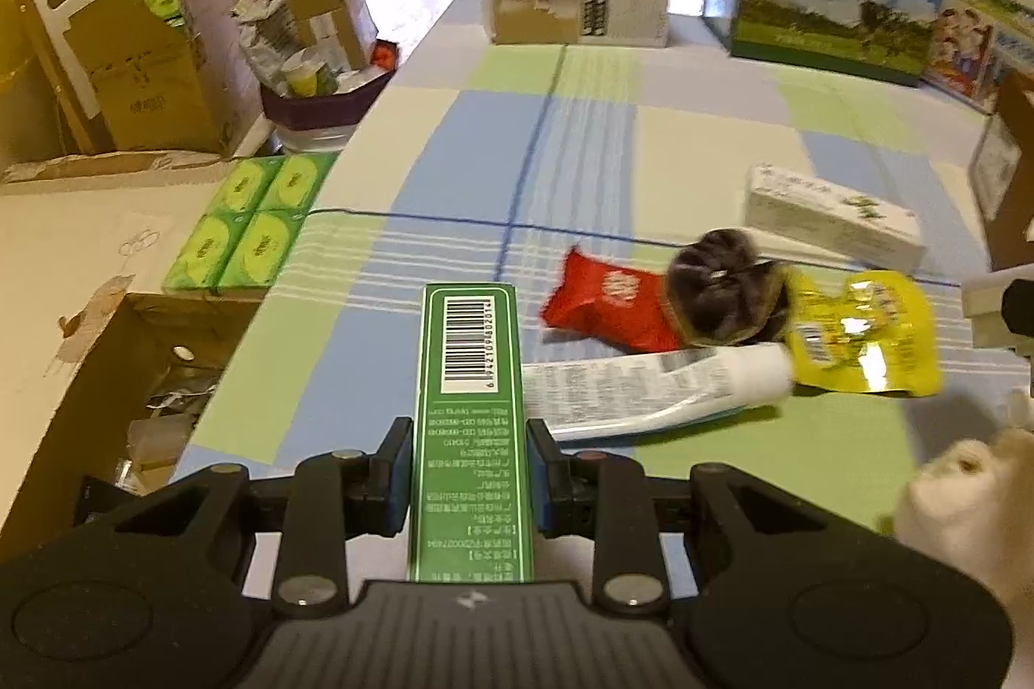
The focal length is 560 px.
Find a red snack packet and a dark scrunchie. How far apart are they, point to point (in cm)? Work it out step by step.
Red snack packet: at (602, 306), depth ≈ 25.0 cm
Dark scrunchie: at (723, 290), depth ≈ 23.9 cm
Gap across the image ≈ 5.6 cm
Depth gap = 25.0 - 23.9 = 1.1 cm
Straight-line distance = √(gap across the image² + depth gap²) = √(5.6² + 1.1²) = 5.7 cm
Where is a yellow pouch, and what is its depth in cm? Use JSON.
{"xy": [860, 335], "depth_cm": 23.8}
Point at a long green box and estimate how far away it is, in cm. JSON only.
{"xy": [471, 409], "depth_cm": 14.9}
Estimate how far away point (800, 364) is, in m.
0.23
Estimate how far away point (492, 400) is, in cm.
15.1
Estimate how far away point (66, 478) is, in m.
0.40
